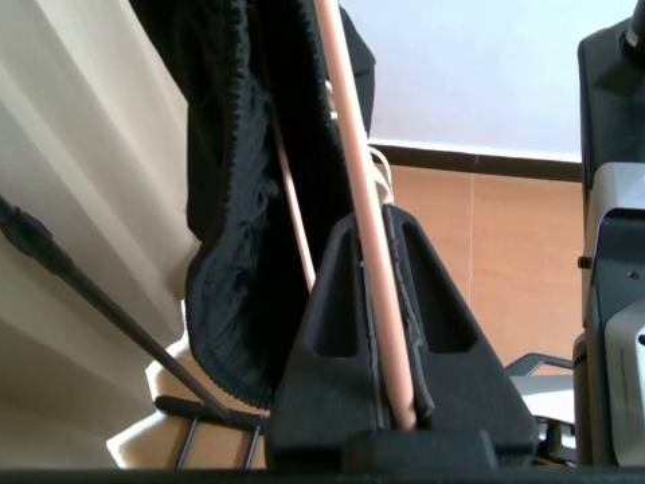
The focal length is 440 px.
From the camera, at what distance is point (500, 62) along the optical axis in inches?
47.65

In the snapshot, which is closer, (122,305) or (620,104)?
(620,104)

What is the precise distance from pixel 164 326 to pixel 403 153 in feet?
3.153

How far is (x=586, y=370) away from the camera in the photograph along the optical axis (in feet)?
1.197

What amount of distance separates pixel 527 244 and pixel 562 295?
0.189 m

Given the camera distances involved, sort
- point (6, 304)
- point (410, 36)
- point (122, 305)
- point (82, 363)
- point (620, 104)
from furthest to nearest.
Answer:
point (410, 36) > point (122, 305) > point (82, 363) > point (6, 304) > point (620, 104)

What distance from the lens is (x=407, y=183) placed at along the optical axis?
1532mm

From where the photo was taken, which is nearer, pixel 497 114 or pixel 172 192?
pixel 172 192

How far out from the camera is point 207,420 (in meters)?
1.108

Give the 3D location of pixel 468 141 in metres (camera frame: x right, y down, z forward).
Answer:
(0.498, -0.340, 1.446)

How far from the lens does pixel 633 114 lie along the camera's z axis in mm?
368

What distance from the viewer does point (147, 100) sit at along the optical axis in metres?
1.004

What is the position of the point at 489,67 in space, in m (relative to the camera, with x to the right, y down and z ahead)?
(0.488, -0.504, 1.232)

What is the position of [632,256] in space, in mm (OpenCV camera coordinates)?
(238, 11, 320)

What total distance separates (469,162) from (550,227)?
1.134ft

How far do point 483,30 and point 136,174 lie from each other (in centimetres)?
95.7

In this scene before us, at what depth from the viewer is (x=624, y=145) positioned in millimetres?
354

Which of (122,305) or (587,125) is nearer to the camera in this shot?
(587,125)

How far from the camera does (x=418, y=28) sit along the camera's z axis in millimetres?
1196

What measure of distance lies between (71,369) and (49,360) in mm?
61

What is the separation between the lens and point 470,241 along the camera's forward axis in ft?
4.442

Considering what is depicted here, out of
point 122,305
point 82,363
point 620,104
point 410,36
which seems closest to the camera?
point 620,104

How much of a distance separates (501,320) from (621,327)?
3.174ft
